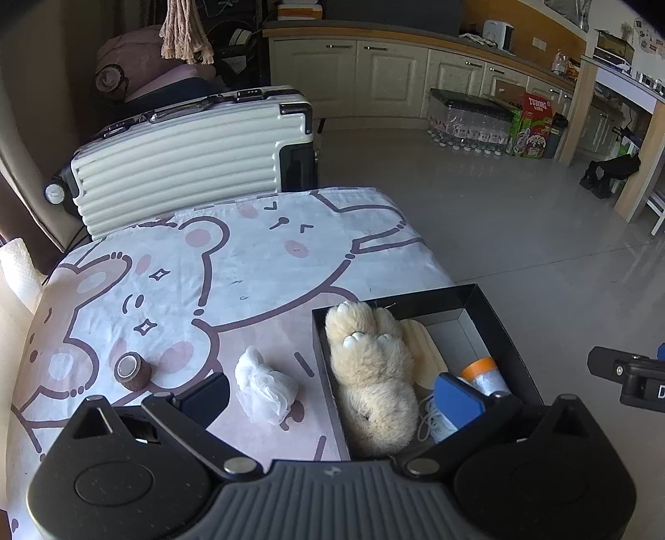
Could you estimate how far the cream plush toy seen at [374, 366] is from the camera? (Unit: meters) Just the number.
Answer:
0.272
The brown tape roll seen at [133, 370] and the cloth seen at [258, 249]: which one is nearer to the camera?
Answer:
brown tape roll
depth from camera for the box seen at [493, 332]
(Unit: meters) Just the number.
Answer:
0.330
Can you tell how far pixel [92, 362] is from the camera? (Unit: meters) Just the number.
Answer:
0.322
At what distance from the camera does pixel [447, 159] appear? (Unit: meters) Just the number.
Answer:
1.029
Which one's further back, pixel [429, 179] or pixel [120, 278]?
Answer:
pixel [429, 179]
Estimate the distance from the camera to pixel [459, 254]. (Unit: meters) Just the number.
Answer:
0.674
I need to know if pixel [444, 107] is closer than 0.44 metres to the camera. Yes or no?
Answer:
No
